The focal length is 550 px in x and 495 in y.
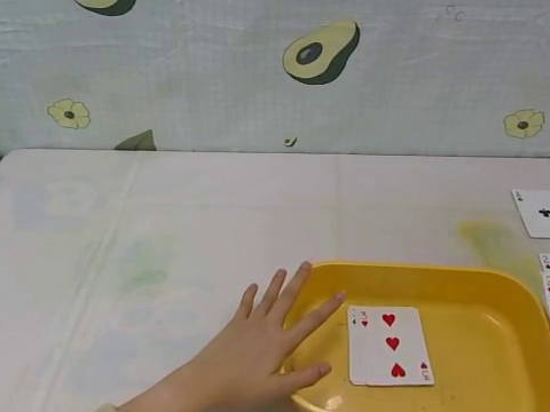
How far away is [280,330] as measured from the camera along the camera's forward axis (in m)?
0.496

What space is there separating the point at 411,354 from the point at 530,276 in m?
0.179

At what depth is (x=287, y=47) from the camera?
2.123 ft

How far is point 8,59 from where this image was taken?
65.4 cm

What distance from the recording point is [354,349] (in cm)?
55.6

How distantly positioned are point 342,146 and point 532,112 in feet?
0.844

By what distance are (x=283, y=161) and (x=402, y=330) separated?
313mm

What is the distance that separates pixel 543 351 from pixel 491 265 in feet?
0.366

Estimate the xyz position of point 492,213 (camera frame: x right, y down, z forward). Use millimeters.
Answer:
(274, 10, 688)

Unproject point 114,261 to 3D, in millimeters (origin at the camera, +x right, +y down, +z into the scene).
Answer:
(-181, 68, 638)

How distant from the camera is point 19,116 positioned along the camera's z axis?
2.400ft

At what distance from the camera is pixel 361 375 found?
0.539 meters

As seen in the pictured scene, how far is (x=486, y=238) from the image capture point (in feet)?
2.158

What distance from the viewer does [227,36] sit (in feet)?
2.064

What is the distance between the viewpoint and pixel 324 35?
635 millimetres

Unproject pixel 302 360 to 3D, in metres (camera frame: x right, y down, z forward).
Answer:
(0.027, 0.163, 0.550)
